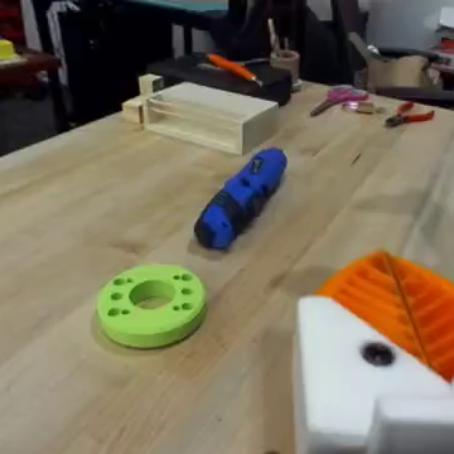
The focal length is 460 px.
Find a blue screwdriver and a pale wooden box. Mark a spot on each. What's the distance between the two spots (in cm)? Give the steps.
Blue screwdriver: at (244, 198), depth ~ 50.2 cm
Pale wooden box: at (204, 114), depth ~ 70.5 cm
Offset across the image ~ 16.2 cm
Depth offset = 70.5 - 50.2 = 20.3 cm
Straight-line distance = sqrt(offset across the image**2 + depth offset**2) = sqrt(16.2**2 + 20.3**2) = 26.0 cm
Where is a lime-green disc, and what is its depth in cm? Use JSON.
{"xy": [151, 304], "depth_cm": 40.0}
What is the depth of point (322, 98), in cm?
93.3
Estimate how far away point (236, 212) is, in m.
0.48
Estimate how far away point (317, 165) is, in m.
0.67
